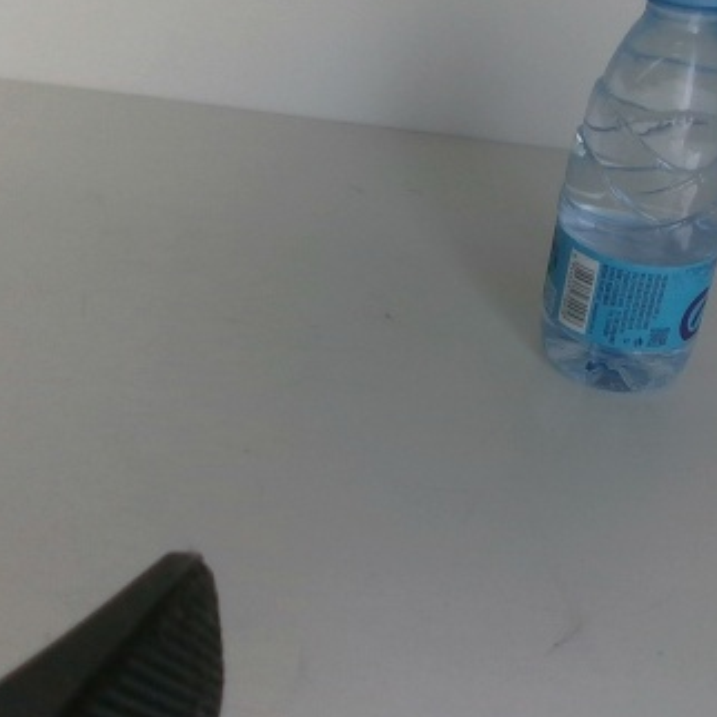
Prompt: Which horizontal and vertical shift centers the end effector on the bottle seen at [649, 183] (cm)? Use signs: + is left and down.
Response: (-6.3, -0.1)

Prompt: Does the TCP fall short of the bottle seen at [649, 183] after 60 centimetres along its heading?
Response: no

